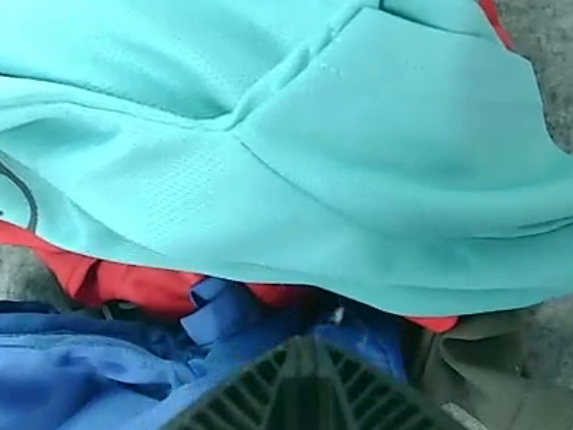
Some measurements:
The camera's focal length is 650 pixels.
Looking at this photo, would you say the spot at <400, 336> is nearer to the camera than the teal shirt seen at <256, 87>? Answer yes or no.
No.
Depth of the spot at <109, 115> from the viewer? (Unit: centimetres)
15.5
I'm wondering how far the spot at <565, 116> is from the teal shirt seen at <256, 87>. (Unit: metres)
0.143
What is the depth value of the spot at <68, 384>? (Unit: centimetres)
23.4
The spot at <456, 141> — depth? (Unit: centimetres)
17.0
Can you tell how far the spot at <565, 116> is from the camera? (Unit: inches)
9.5
